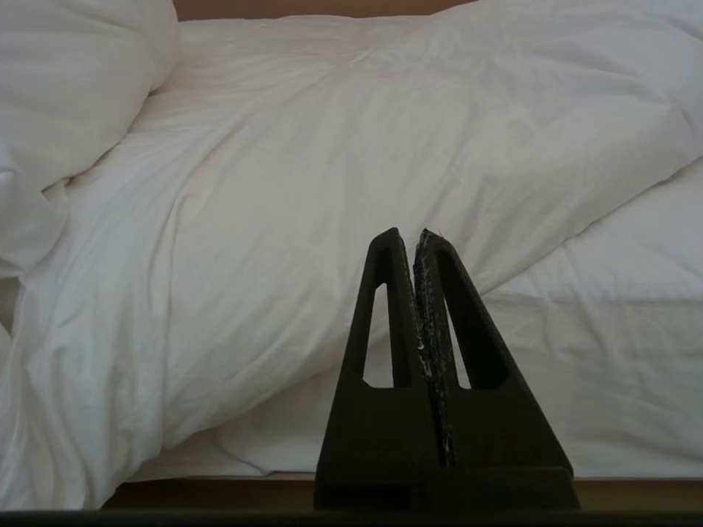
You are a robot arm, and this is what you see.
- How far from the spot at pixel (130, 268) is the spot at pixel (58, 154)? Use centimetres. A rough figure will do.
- About 16 cm.
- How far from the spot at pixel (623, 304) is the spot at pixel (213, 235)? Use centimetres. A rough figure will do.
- About 35 cm.
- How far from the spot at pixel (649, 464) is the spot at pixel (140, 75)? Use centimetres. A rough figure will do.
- About 73 cm.
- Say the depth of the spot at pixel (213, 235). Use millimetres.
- About 370 mm.
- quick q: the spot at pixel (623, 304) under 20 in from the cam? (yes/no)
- Yes.
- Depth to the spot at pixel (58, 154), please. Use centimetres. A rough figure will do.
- About 43 cm.
